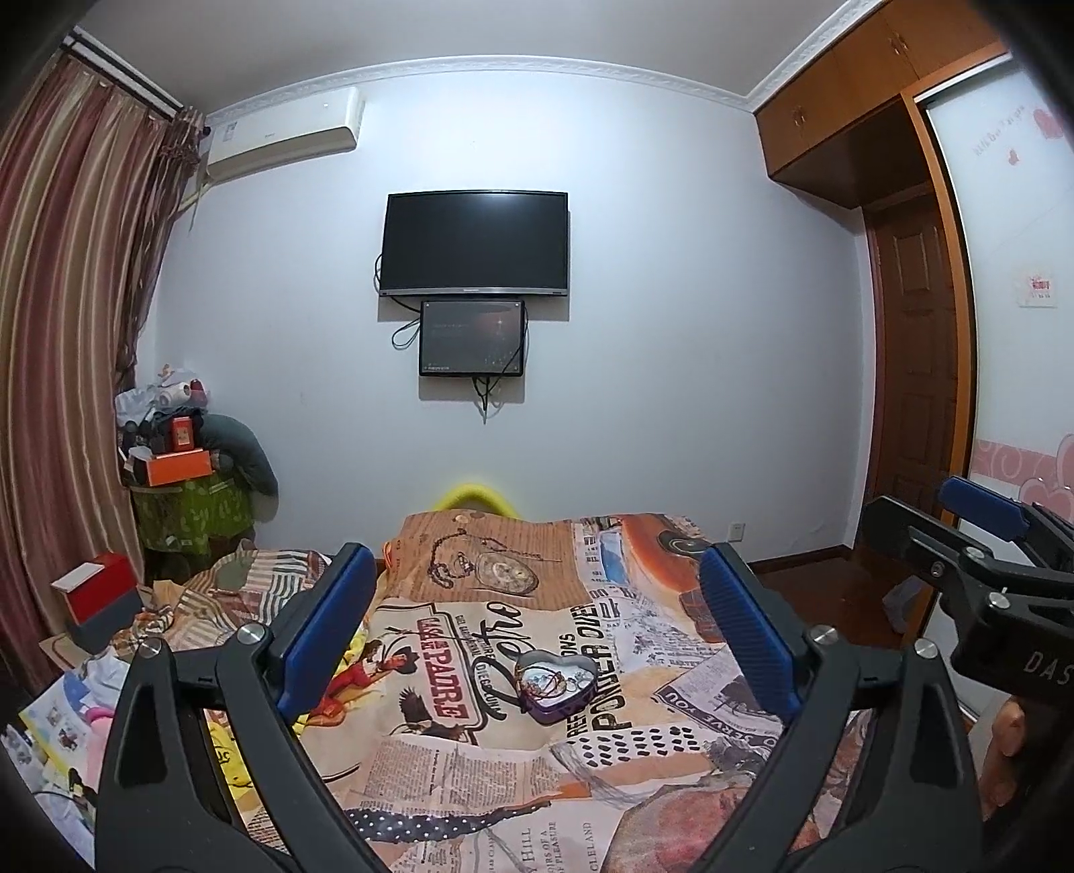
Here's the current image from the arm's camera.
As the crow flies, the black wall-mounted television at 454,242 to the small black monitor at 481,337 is 0.39 meters.
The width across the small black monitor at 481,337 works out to 0.39 meters.
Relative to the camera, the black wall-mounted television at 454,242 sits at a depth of 1.44 meters.
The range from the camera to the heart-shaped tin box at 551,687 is 0.42 meters.
